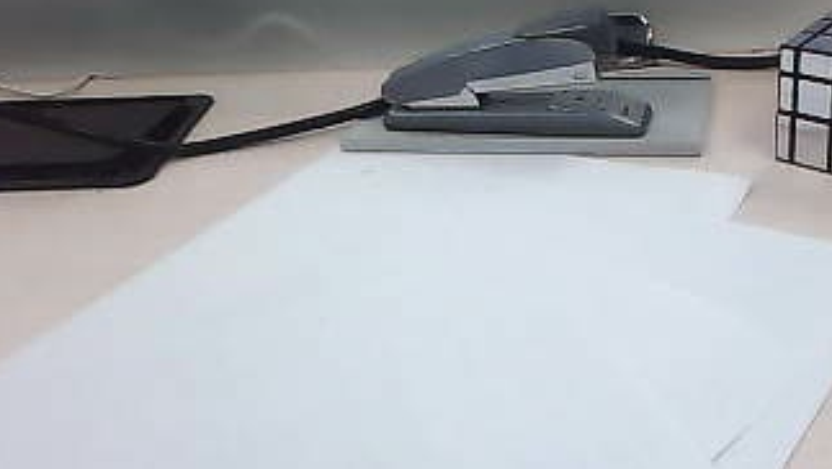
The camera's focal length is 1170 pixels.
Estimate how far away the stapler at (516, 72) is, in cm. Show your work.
Physical size: about 5.2 cm
Edge pixels: (516, 29), (516, 132)
Size in pixels = 132 - 29 = 103 px
Distance from the camera = focal length * physical size / size in pixels = 1170 * 5.2 / 103 = 59.1 cm
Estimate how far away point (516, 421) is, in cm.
38.5
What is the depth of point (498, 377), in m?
0.408
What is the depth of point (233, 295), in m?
0.470
